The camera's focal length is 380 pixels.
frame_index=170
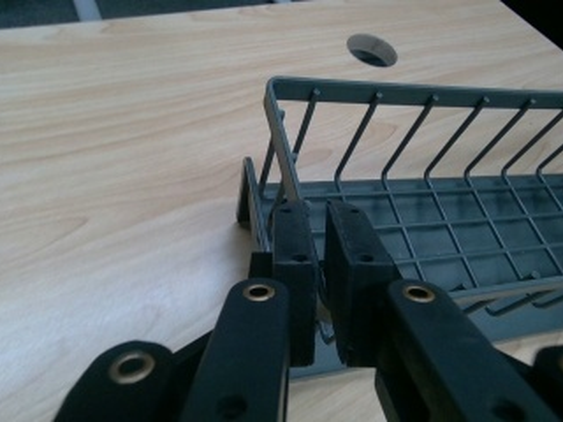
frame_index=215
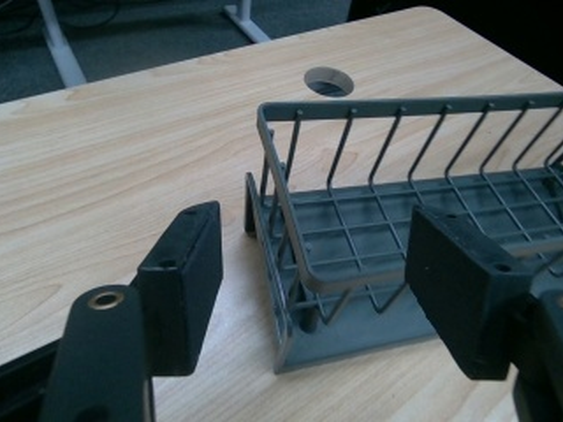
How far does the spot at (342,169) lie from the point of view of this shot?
301 mm.
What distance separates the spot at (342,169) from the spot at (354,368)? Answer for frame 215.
151 mm.
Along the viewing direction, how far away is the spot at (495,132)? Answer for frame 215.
360 mm.
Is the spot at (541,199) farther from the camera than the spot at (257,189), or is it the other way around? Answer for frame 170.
The spot at (541,199).
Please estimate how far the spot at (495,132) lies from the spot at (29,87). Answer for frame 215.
1397 mm.
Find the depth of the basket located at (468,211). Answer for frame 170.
240 mm.
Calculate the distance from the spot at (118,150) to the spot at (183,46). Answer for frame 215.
1376 mm.
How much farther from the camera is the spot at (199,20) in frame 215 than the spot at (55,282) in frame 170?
1441 mm.
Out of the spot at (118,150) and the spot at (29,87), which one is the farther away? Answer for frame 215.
The spot at (29,87).
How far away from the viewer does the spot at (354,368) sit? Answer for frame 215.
210 mm.
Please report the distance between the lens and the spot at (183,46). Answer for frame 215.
1489 mm.
